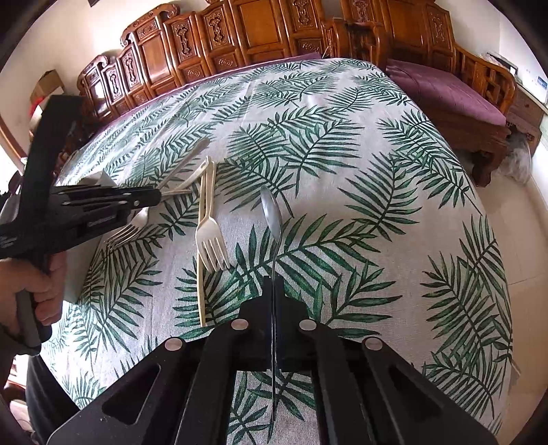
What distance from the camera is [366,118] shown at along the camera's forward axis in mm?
246

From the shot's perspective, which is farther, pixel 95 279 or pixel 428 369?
pixel 95 279

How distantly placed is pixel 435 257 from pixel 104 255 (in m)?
0.374

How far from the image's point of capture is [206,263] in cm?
17.3

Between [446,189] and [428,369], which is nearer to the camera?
[428,369]

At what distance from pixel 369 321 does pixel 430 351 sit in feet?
0.190

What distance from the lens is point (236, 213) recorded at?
20.2 centimetres

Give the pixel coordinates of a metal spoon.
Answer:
(270,211)

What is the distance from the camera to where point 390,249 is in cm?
15.1

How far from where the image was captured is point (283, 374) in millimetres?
121

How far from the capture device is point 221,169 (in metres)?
0.243

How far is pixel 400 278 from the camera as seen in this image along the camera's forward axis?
0.137 m

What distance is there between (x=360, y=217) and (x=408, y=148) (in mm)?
130

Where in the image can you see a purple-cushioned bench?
(445, 89)

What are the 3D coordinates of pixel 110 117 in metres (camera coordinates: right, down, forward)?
(-1.363, -0.949, 1.177)

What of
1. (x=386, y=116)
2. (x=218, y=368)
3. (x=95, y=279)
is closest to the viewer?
(x=218, y=368)

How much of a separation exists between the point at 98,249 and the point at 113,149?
370 millimetres

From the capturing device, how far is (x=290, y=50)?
82.4cm

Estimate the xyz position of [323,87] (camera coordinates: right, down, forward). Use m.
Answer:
(0.095, -0.270, 0.322)

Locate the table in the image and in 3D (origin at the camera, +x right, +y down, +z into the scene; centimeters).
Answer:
(376, 171), at (10.7, -6.1, 19.3)
